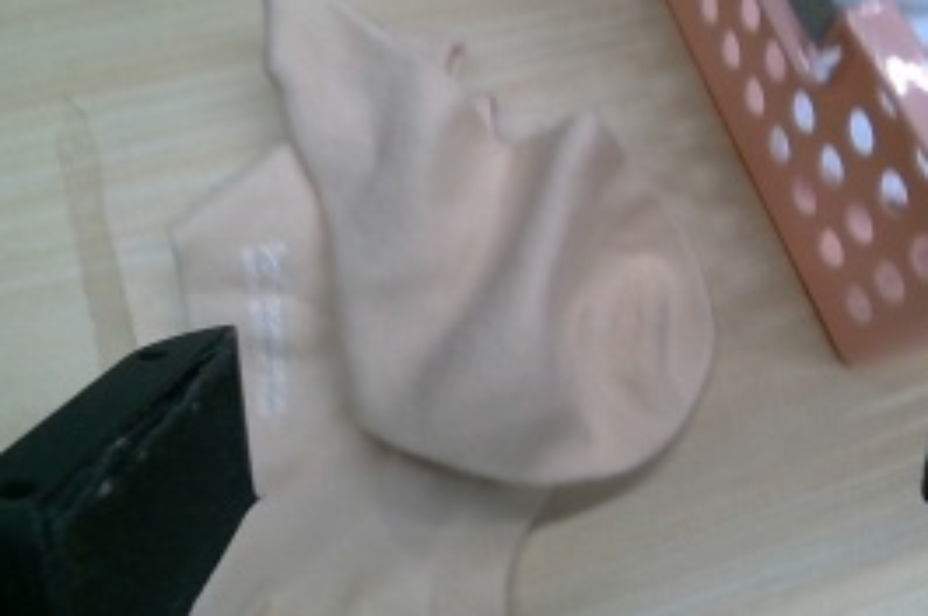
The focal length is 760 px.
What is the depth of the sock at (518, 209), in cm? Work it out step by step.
Real size ≈ 8.9 cm
Edge pixels: (334, 254), (644, 180)
Size in the image = √((644 - 334)² + (254 - 180)²) = 319 px
Distance from the camera = focal length × real size / size in the image = 760 × 8.9 / 319 = 21.2 cm
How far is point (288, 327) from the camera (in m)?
0.198
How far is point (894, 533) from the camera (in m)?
0.193
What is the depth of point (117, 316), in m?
0.196
